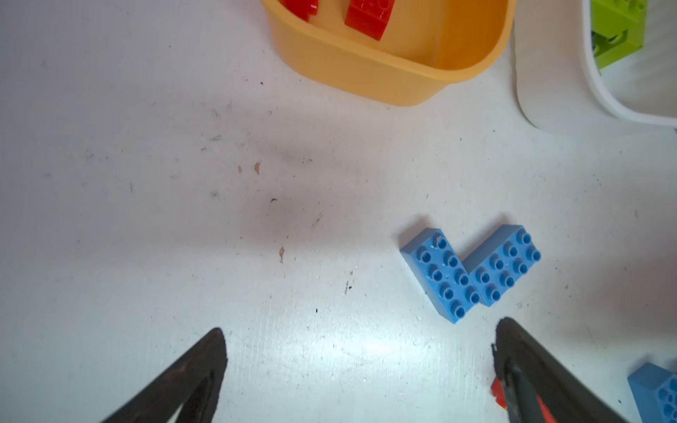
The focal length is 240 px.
Should the red lego at pixel [367, 18] go down or up in the frame in order to reach the light blue brick at pixel [501, 260]?
Answer: down
Need to move the gripper away from the yellow-orange container at pixel [445, 38] — which way sideways should it go?
Answer: left
From the camera's view, does the light blue brick at pixel [501, 260] sit to the right or to the left of the red lego at pixel [367, 18]?
Answer: right
in the picture, is the light blue brick at pixel [501, 260] down or up relative to the yellow-orange container at pixel [445, 38]?
Answer: down
Would a 0.07 metres forward shift leave the gripper's fingertips beyond the light blue brick at pixel [501, 260]? True or false?
Answer: false
